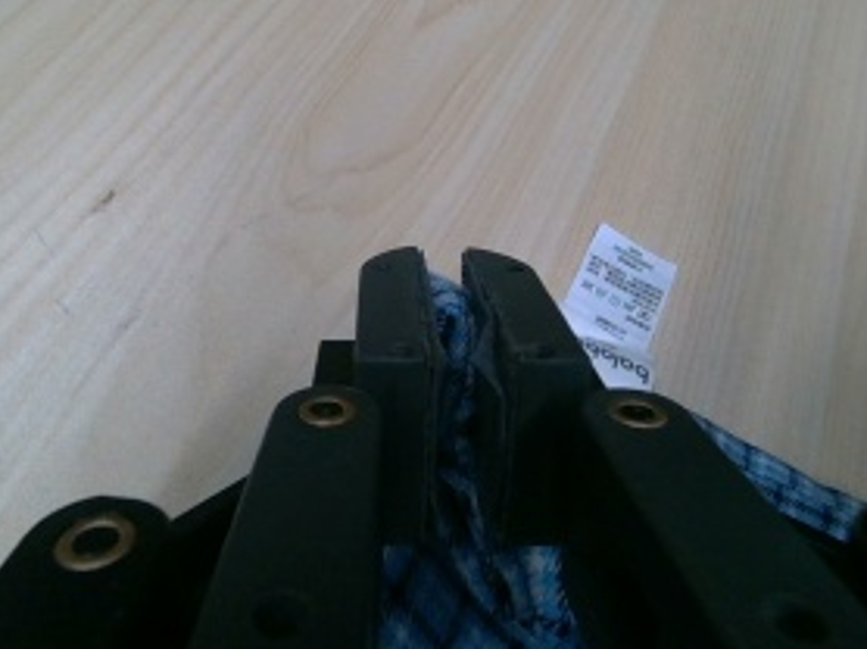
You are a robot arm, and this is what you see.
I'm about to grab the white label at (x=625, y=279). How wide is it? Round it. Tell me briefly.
roughly 2 centimetres
